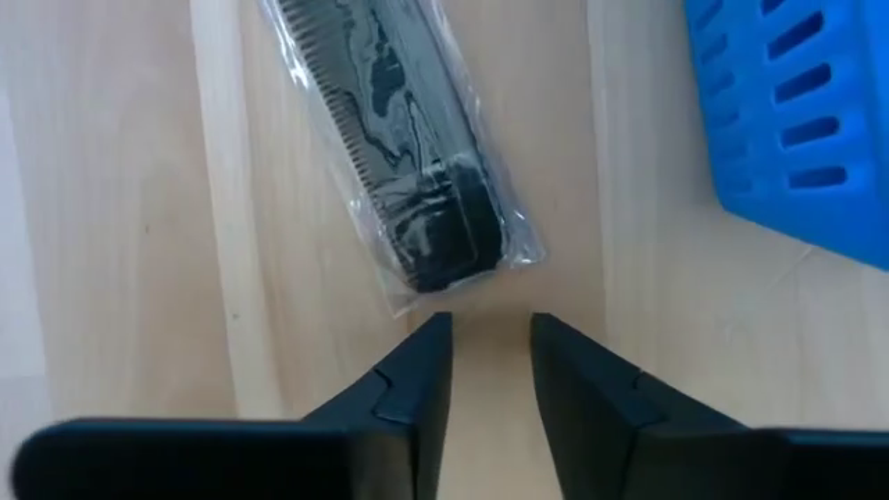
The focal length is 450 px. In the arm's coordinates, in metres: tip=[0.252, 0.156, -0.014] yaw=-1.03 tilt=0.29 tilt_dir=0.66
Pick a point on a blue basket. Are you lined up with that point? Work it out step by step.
Blue basket: pixel (792, 125)
Where the gripper would land: (490, 332)
Gap right in the picture ≈ 0.047 m
Gap up in the picture ≈ 0.042 m
Picture right, in the arm's axes = (cos(yaw), sin(yaw)) = (cos(-1.03), sin(-1.03)) = (0.515, -0.857)
Picture up, in the arm's axes = (-sin(yaw), cos(yaw)) = (0.857, 0.515)
Move = gap right × picture right + gap up × picture up = 0.047 × (0.515, -0.857) + 0.042 × (0.857, 0.515) = (0.060, -0.019) m
Goal = tip + move = (0.252, 0.156) + (0.060, -0.019) = (0.312, 0.137) m
Distance to move = √(0.060² + (-0.019)²) = 0.063 m
Lined up (within 0.02 m)? 0.063 ≥ 0.02, so no
